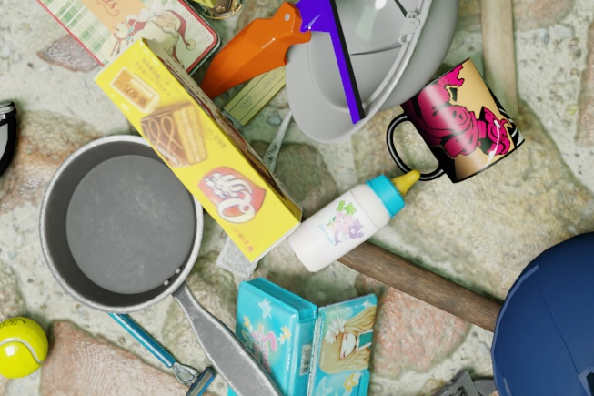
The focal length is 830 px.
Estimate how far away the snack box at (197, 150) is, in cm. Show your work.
Endpoints: (121, 53), (281, 241)
Real size ≈ 24.2 cm
Apparent size = sqrt((281 - 121)^2 + (241 - 53)^2) = 247 px
Depth = focal length * real size / apparent size = 830 * 24.2 / 247 = 81.3 cm
